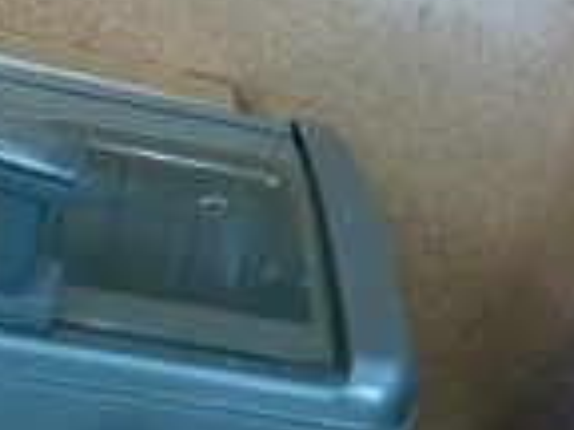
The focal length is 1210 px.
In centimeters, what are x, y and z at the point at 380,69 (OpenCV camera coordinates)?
(4.2, -6.5, 54.6)

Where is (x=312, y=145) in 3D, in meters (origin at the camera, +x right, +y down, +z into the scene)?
(0.010, -0.025, 0.444)

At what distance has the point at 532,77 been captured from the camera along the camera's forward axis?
55.4 centimetres

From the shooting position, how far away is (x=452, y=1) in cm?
54.0

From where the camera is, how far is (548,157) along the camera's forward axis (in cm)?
56.5

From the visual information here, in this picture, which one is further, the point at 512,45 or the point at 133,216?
the point at 512,45

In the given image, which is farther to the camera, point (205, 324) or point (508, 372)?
point (508, 372)

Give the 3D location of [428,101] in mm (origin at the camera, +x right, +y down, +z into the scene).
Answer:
(64, -52, 552)

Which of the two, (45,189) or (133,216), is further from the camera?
(133,216)

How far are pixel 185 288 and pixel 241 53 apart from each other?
141 mm

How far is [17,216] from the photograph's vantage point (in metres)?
0.291

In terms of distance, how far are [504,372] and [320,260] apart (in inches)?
9.99

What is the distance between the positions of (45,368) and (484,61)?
30.5cm

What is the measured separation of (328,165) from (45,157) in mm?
158

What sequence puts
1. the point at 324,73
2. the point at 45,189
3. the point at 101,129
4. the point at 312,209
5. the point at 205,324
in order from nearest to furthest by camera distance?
the point at 45,189 → the point at 205,324 → the point at 312,209 → the point at 101,129 → the point at 324,73

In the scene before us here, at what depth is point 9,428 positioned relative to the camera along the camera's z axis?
1.009 feet

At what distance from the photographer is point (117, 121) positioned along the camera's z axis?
451 mm

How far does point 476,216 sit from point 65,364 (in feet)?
0.991

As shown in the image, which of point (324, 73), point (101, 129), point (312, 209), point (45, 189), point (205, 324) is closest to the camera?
point (45, 189)

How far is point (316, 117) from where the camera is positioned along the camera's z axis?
548 mm

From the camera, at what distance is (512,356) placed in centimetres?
59.2

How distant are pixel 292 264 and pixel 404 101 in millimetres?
190

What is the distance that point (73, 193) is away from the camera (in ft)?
0.932
